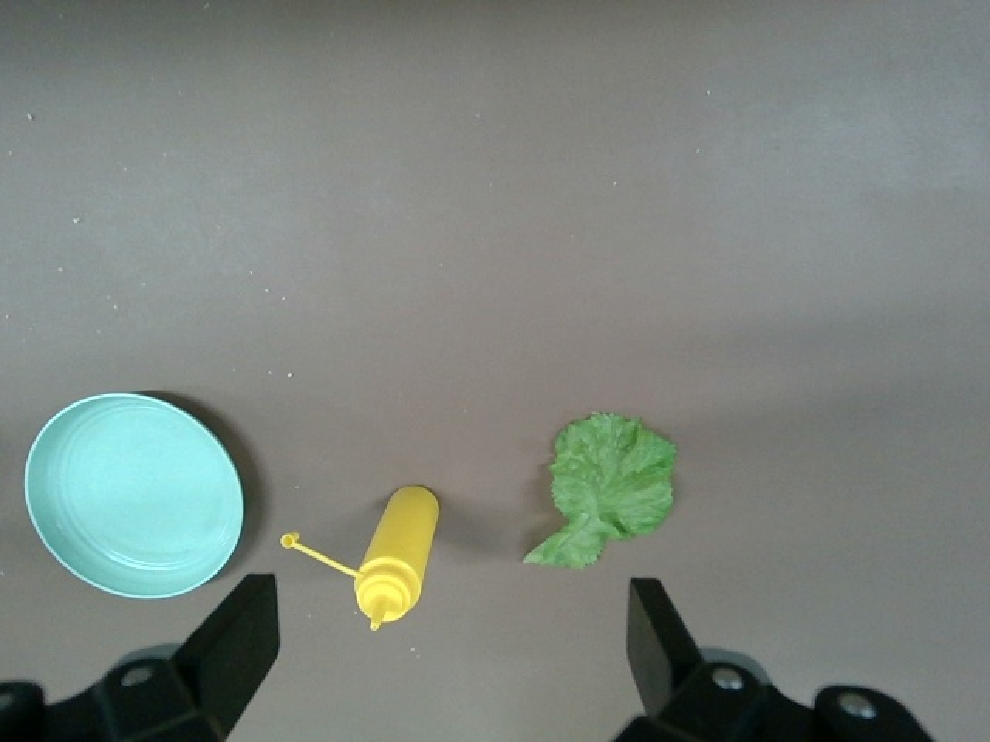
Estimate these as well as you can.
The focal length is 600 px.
Q1. Seen from the camera, in which direction would pushing the yellow bottle at pixel (390, 575) sideways never bring it nearer to the green lettuce leaf: left or right? Answer in JSON.
A1. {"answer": "left"}

Q2. If you sort the green lettuce leaf and the yellow bottle at pixel (390, 575) by negative x ascending, which is at index 0, the green lettuce leaf or the yellow bottle at pixel (390, 575)? Answer in JSON.
A2. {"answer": "the green lettuce leaf"}

